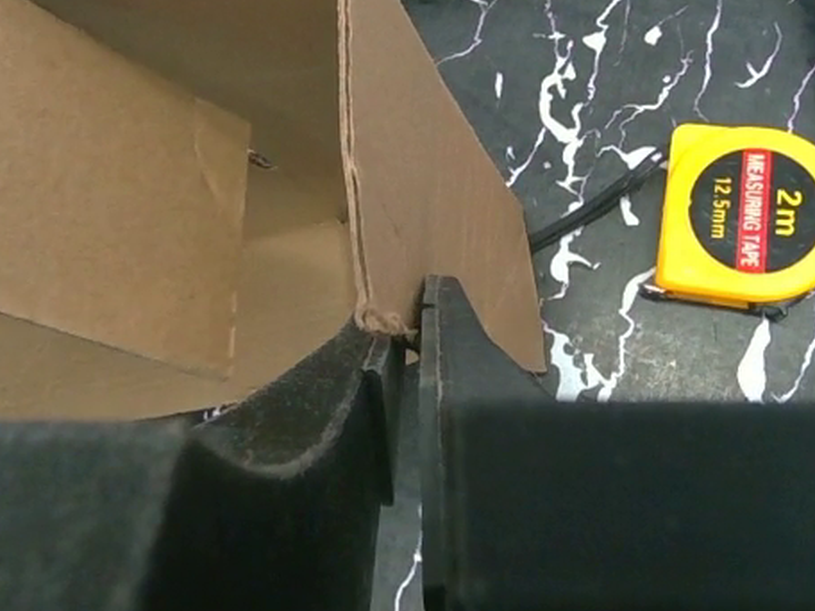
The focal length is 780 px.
Would a leftward sideways sweep of the gripper, in the camera's view, be the direction that could clip the yellow tape measure? Answer: No
To slide the yellow tape measure away from the centre of the photo, which side of it should I push, left or right? Answer: Left
